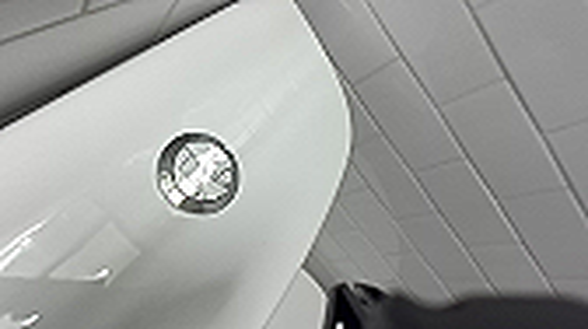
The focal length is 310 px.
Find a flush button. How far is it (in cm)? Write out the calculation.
Location: (197, 173)
Edges: (159, 173), (236, 173)
Span in pixels = 236 − 159 = 77 px
True span ≈ 5.2 cm
Depth = focal length × true span / span in pixels = 310 × 5.2 / 77 = 20.9 cm
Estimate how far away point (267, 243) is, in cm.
23.3
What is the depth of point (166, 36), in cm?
25.5
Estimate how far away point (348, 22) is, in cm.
36.2
